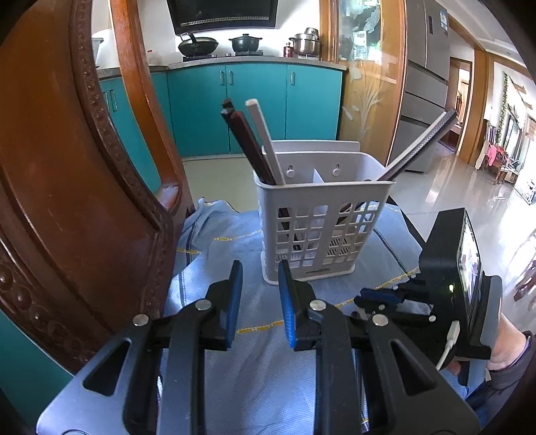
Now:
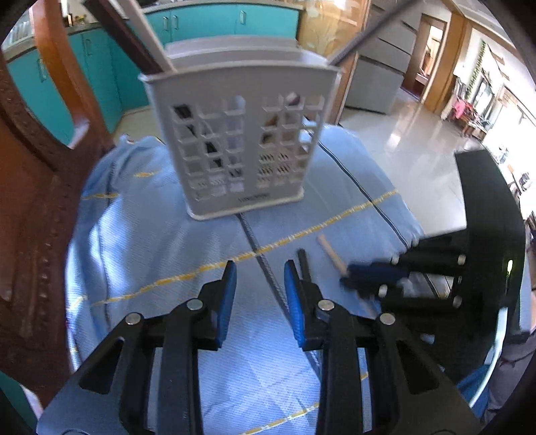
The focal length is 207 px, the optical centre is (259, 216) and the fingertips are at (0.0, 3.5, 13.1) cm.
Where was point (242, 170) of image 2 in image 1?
[315, 252]
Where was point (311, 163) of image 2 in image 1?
[364, 245]
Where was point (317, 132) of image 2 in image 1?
[371, 224]
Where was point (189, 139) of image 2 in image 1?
[284, 230]
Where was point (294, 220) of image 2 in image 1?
[346, 289]
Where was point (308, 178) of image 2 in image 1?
[359, 256]
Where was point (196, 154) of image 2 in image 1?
[286, 241]
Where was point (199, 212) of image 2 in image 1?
[274, 279]
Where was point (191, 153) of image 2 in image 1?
[282, 240]
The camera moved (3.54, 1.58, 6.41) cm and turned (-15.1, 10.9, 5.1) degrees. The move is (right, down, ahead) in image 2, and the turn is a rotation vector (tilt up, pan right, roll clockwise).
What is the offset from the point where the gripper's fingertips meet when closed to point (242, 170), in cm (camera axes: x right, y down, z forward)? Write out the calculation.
Match in image 1: (315, 252)
Lens distortion: too large to triangulate
Estimated depth ≈ 17.9 cm
Right of the camera = (x - centre x) × depth / focal length = (242 - 259) × 17.9 / 207 = -1.5 cm
Down from the camera = (y - centre y) × depth / focal length = (170 - 216) × 17.9 / 207 = -4.0 cm
Offset = (right, down, depth) - fingertips = (-1.5, -4.0, 17.9) - (0.0, 3.5, 13.1) = (-1.5, -7.5, 4.8) cm
Between the fingers? no
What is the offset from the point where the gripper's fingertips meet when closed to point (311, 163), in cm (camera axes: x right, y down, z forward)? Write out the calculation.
Match in image 1: (364, 245)
Lens distortion: too large to triangulate
Estimated depth ≈ 27.5 cm
Right of the camera ≈ 7.3 cm
Down from the camera ≈ -7.3 cm
Offset = (right, down, depth) - fingertips = (7.3, -7.3, 27.5) - (0.0, 3.5, 13.1) = (7.3, -10.8, 14.4) cm
Between the fingers? no
